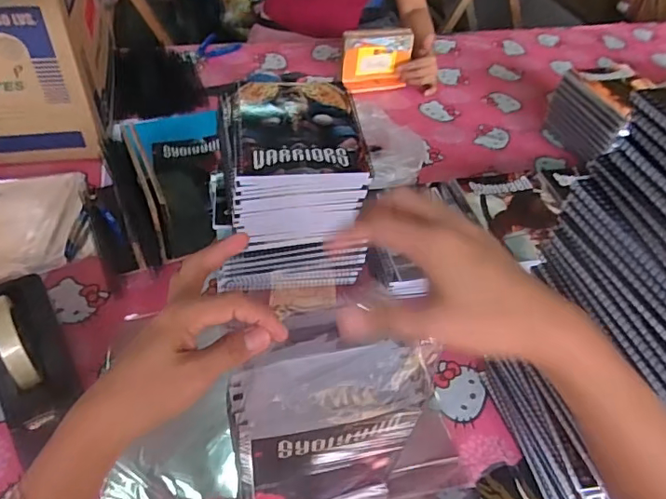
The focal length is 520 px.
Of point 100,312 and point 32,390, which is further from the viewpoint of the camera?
point 100,312

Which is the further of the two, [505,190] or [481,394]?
[505,190]

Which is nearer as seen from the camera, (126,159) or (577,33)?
(126,159)

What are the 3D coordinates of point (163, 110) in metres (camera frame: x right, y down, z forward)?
(-0.352, -0.289, 1.078)

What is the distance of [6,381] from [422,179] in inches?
28.25

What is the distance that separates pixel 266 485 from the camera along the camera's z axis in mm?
477

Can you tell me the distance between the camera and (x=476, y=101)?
119.5cm

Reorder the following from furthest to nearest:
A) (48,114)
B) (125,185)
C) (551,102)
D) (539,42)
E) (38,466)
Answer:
(539,42)
(551,102)
(48,114)
(125,185)
(38,466)

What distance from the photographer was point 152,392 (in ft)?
1.054

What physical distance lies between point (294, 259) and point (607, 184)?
0.382m

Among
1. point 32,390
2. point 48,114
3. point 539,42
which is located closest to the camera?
point 32,390

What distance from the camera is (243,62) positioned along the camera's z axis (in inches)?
48.58

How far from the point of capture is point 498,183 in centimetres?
90.8

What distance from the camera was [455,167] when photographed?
3.305 feet

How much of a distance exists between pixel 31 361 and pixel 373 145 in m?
0.675

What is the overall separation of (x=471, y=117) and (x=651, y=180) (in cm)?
78.6

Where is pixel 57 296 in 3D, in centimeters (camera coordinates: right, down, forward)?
(-38.0, 6.5, 71.5)

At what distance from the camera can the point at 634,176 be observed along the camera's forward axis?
1.330 ft

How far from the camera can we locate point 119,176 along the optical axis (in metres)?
0.759

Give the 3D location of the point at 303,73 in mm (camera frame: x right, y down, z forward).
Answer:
(-71, -420, 1236)

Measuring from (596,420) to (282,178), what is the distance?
1.277 feet

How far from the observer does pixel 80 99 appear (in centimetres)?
83.5

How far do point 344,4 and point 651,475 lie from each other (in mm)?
1500
